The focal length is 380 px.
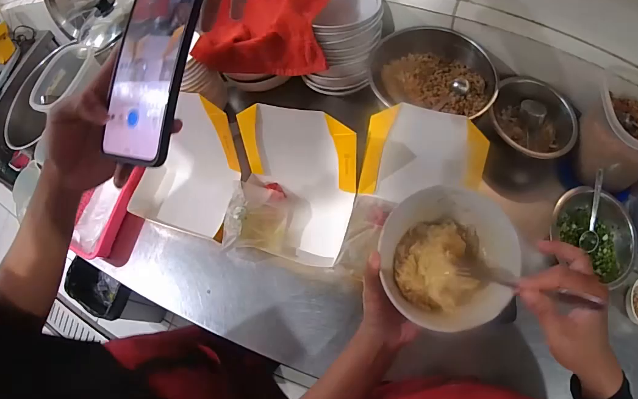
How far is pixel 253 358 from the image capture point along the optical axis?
2.639ft

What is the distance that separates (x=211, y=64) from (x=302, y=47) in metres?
0.160

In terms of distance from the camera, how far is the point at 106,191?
0.692 m

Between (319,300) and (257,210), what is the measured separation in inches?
6.62

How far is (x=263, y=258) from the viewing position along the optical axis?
1.993 ft

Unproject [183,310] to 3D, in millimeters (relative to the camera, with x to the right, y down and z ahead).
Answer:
(-235, 184, 594)

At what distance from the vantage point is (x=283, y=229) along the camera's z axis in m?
0.604

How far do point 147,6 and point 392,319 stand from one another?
1.273 feet

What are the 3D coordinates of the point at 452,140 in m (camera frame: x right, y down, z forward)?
(0.191, -0.087, 0.516)

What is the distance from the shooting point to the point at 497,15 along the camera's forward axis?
54.7 centimetres

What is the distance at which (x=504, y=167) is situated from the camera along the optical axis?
640 mm

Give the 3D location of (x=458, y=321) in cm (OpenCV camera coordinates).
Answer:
(13.5, 12.1, 33.9)

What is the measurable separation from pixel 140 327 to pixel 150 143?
1.433m

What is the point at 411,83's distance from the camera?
24.11 inches

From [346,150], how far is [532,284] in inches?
11.99

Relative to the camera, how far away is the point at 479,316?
331 mm

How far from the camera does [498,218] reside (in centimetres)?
36.9

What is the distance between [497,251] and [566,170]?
1.115ft
